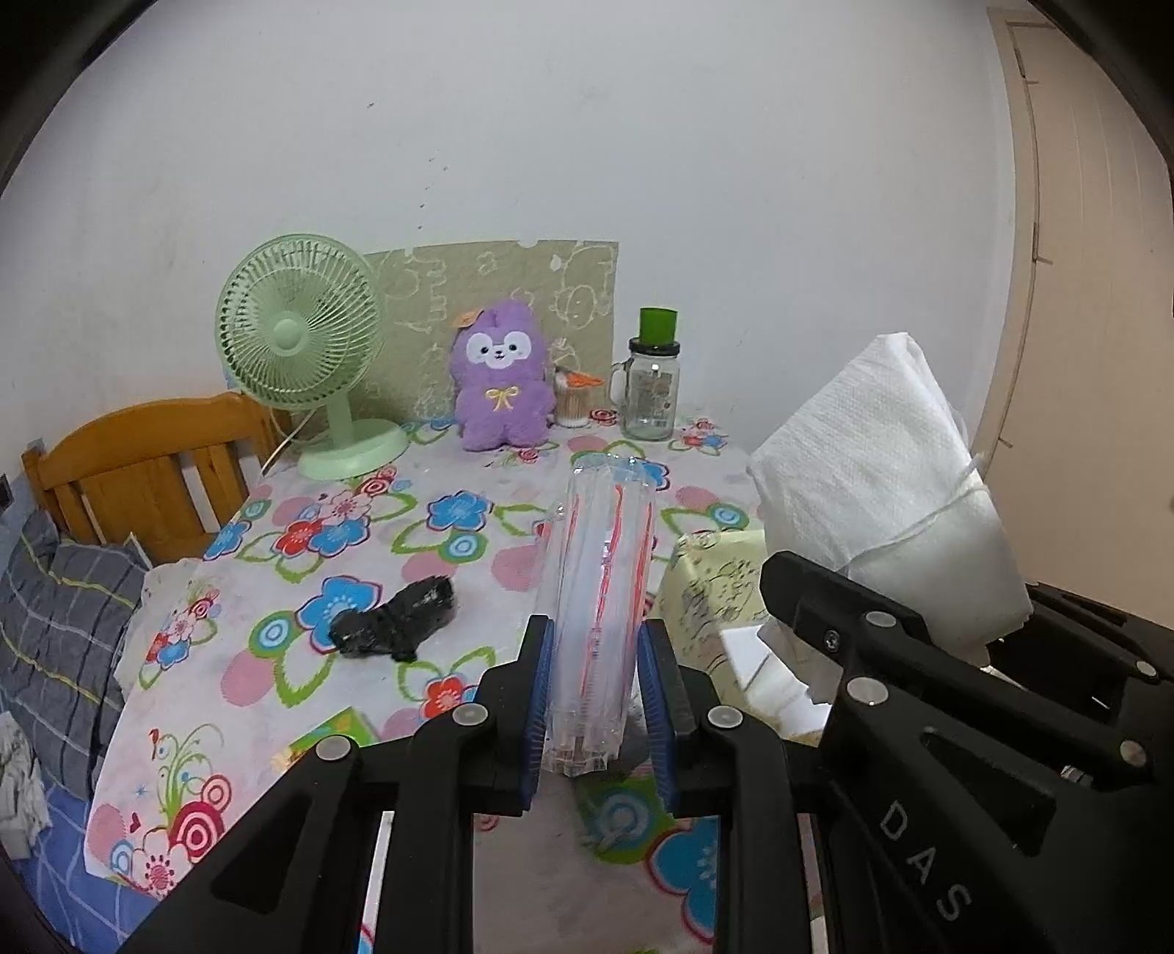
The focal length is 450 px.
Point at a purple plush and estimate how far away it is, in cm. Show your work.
Pixel: (499, 356)
Opposite edges: (454, 379), (544, 370)
Span in pixels = √((544 - 454)² + (379 - 370)²) = 90 px
Real span ≈ 12.6 cm
Distance = focal length × real span / span in pixels = 450 × 12.6 / 90 = 63.0 cm
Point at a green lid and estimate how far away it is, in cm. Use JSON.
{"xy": [658, 323], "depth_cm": 56.2}
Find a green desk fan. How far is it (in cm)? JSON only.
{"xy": [299, 316], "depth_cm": 37.7}
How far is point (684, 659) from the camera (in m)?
0.244
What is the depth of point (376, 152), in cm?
45.0
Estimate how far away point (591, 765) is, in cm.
10.9
